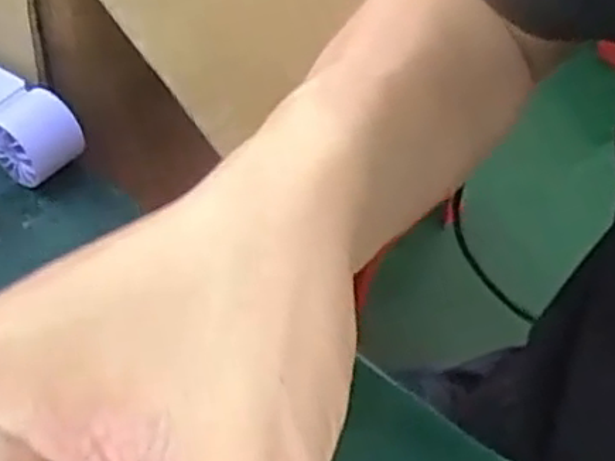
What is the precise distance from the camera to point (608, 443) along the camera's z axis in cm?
37.8

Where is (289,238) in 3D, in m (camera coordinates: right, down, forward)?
(-0.004, 0.001, 0.177)

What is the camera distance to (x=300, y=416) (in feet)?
0.511

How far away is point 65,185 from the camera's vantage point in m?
0.421

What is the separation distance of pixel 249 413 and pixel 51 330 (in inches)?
1.50

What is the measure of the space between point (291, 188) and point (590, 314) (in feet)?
0.835

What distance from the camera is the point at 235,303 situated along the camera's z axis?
16.2cm

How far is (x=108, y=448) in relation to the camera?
0.154 meters

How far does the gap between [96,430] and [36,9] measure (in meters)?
0.311

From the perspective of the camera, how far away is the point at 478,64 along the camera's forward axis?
329mm

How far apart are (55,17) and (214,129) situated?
0.323 ft

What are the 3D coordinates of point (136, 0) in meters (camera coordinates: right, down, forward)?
(-0.081, -0.108, 0.389)

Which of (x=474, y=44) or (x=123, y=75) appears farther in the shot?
(x=123, y=75)

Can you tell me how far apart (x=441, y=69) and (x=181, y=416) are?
0.623ft

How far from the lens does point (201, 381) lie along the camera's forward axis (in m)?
0.153

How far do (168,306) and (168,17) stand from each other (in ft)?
0.889

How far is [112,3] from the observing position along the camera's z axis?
15.07 inches

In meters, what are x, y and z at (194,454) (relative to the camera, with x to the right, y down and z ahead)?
(-0.020, 0.038, 0.149)

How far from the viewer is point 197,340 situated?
156 millimetres
